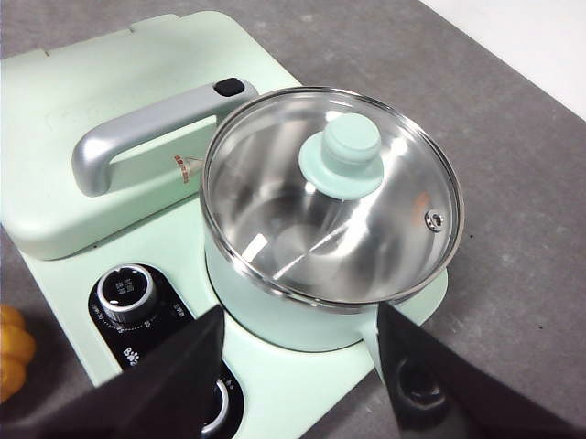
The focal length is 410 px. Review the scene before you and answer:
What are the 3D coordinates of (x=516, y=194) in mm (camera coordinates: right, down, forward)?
(245, -27, 470)

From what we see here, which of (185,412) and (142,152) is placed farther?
(142,152)

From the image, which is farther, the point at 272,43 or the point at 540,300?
the point at 272,43

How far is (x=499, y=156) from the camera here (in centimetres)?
49.9

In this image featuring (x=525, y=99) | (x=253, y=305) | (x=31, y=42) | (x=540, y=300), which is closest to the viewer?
(x=253, y=305)

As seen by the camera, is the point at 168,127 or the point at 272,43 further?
the point at 272,43

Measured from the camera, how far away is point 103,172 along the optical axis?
0.269 metres

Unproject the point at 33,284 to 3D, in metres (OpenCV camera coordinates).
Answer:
(-0.210, 0.053, 0.327)

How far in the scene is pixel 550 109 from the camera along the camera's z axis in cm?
56.8

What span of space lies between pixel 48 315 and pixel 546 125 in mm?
597

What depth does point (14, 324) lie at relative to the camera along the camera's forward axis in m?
0.276

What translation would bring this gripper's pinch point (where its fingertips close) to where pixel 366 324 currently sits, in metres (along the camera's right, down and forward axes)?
(0.036, 0.030, 0.110)

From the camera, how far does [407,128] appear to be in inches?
10.88

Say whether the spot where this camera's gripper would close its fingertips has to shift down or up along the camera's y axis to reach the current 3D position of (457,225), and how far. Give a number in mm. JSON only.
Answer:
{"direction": "up", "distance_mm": 25}

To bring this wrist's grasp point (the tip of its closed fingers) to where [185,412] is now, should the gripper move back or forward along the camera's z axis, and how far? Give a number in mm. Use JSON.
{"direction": "back", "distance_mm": 32}

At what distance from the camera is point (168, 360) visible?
0.287ft

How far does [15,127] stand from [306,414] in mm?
282

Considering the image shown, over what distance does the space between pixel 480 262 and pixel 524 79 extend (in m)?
0.338

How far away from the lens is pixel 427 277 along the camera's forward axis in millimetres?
221

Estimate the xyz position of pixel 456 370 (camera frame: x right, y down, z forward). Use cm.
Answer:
(3.1, 3.0, 8.2)

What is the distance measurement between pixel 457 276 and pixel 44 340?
0.354 metres

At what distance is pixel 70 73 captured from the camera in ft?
1.097

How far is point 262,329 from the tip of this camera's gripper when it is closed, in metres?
0.154

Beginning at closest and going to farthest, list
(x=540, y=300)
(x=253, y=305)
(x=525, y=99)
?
(x=253, y=305) → (x=540, y=300) → (x=525, y=99)

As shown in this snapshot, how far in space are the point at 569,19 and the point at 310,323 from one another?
546 millimetres

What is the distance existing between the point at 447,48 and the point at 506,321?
41.0 cm

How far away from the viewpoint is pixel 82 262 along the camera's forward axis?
0.285 m
